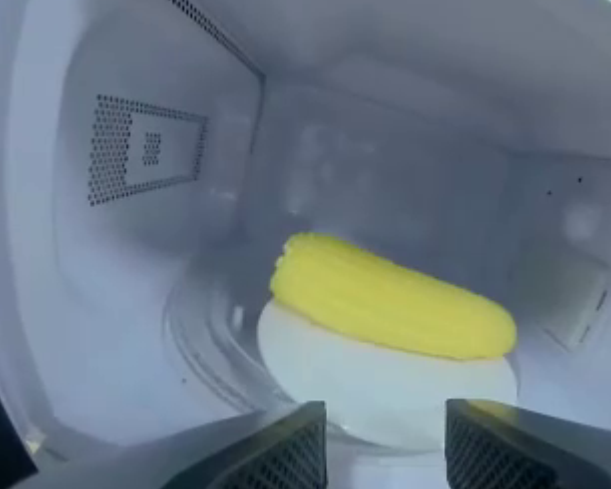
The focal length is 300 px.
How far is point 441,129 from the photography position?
0.932 ft

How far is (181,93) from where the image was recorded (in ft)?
0.644

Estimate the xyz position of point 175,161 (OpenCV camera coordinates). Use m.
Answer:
(-0.095, -0.059, 0.216)

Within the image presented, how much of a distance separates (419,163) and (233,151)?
187mm

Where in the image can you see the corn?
(393, 301)

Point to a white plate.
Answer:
[335,375]

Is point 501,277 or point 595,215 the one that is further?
point 501,277

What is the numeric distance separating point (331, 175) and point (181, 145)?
148 mm

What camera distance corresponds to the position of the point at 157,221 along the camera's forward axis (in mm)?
206

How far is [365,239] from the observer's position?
31.4 cm

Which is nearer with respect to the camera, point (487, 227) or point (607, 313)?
point (607, 313)

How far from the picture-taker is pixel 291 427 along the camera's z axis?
80 mm

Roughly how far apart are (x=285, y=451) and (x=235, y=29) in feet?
0.829

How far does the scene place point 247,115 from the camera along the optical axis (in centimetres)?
29.0

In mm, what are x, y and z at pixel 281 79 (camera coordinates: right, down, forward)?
(-29, -165, 288)

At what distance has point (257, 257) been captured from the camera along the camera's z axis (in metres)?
0.264

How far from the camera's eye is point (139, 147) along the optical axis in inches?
6.86

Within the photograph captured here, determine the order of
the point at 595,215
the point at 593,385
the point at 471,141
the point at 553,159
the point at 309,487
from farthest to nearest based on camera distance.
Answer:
the point at 471,141 → the point at 553,159 → the point at 595,215 → the point at 593,385 → the point at 309,487

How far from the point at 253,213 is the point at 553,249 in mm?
280
